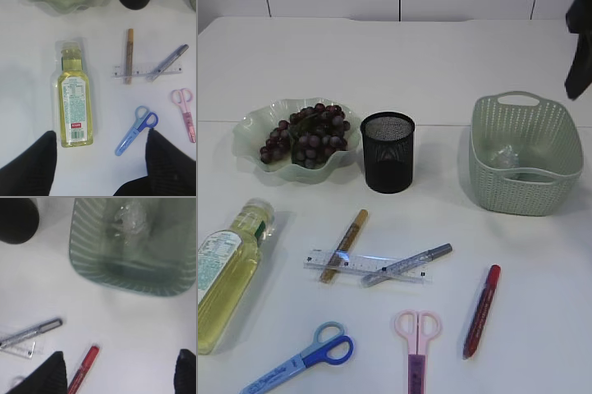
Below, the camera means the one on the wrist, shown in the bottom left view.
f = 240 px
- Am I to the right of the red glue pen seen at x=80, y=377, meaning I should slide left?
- Yes
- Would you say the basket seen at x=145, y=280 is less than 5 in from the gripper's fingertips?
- No
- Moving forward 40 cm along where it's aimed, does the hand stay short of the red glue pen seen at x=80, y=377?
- No
